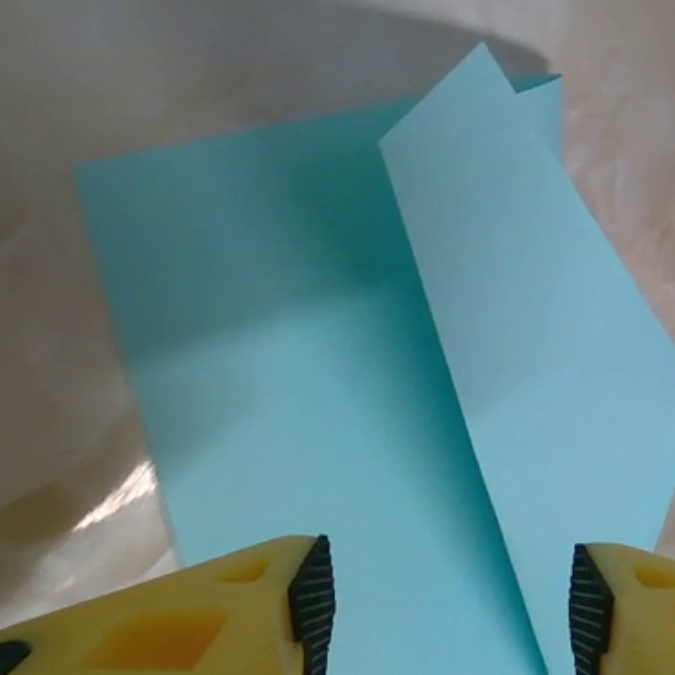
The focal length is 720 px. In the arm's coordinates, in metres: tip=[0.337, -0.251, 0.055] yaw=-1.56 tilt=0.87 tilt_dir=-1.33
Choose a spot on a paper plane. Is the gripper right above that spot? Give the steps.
Paper plane: at (425, 399)
Where the gripper would land: (270, 477)
Error right in the image ≈ 0.036 m
Error up in the image ≈ 0.003 m
Image right, in the arm's axes = (cos(yaw), sin(yaw)) = (cos(-1.56), sin(-1.56)) = (0.011, -1.000)
Image up, in the arm's axes = (-sin(yaw), cos(yaw)) = (1.000, 0.011)
Move = error right × image right + error up × image up = 0.036 × (0.011, -1.000) + 0.003 × (1.000, 0.011) = (0.003, -0.036) m
Target = tip + move = (0.337, -0.251) + (0.003, -0.036) = (0.340, -0.287) m
Length of the move = √(0.003² + (-0.036)²) = 0.036 m
Lined up (within 0.02 m)? 0.036 ≥ 0.02, so no
